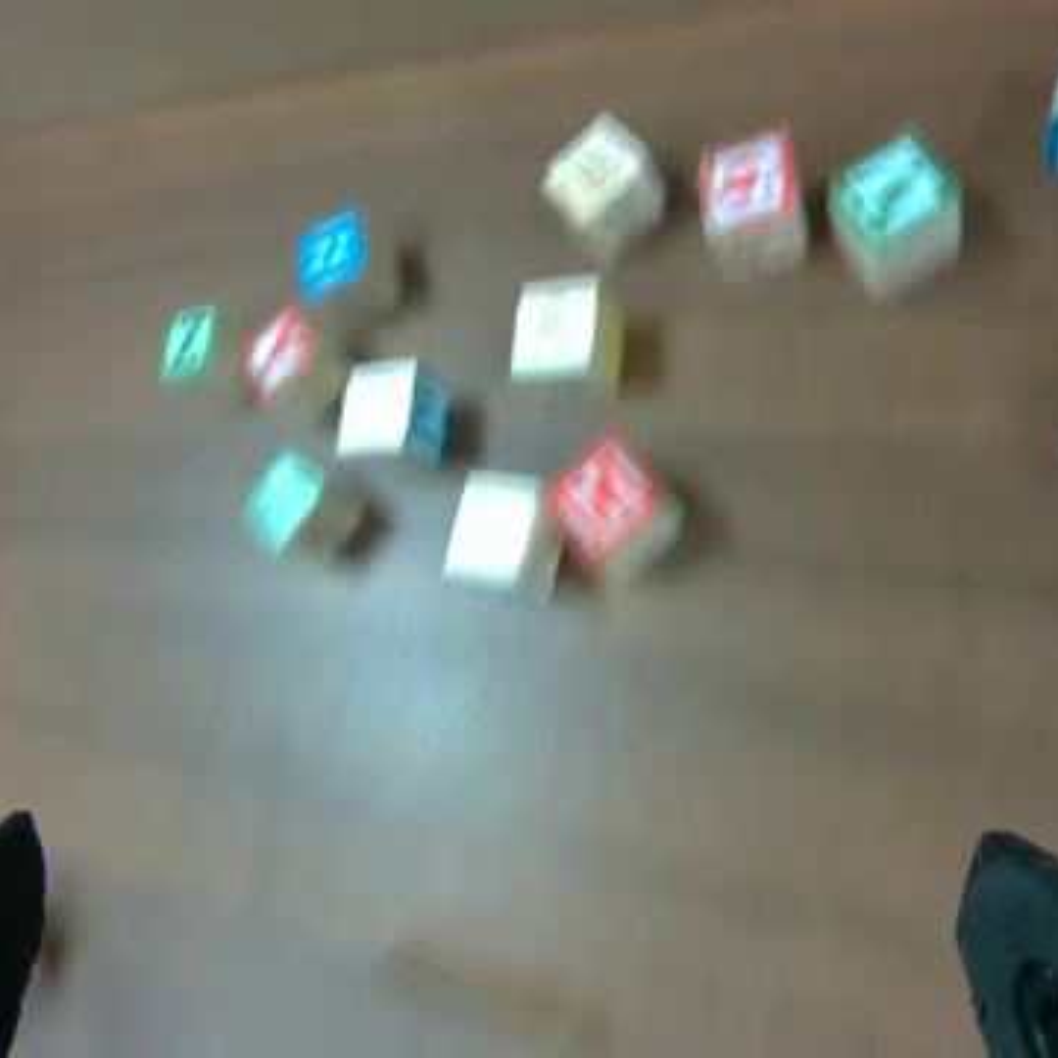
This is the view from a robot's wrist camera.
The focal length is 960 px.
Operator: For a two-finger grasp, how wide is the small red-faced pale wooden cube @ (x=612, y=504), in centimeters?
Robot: 3.7 cm or so.
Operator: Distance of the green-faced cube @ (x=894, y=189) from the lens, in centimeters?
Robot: Close to 29.1 cm.
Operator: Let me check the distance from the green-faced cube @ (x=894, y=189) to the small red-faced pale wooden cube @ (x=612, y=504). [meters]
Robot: About 0.130 m.
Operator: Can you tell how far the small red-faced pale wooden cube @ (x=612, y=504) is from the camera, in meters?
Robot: Roughly 0.312 m.
